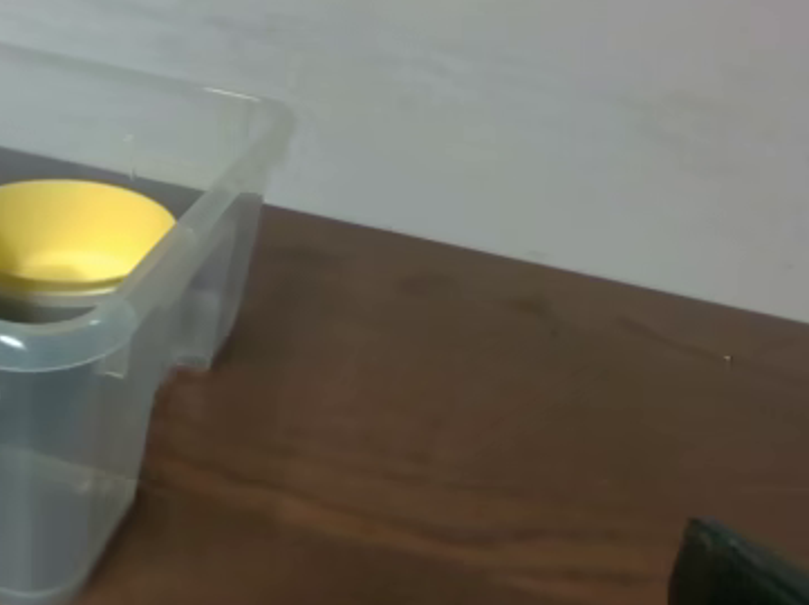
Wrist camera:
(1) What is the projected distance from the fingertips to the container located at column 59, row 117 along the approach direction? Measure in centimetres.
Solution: Around 37 cm.
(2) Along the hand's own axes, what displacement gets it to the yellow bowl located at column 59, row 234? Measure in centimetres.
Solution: 15 cm to the left / 6 cm down / 32 cm forward.
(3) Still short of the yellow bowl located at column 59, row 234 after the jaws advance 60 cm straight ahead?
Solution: No.
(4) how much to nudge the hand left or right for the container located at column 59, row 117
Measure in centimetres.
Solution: 16 cm to the left.
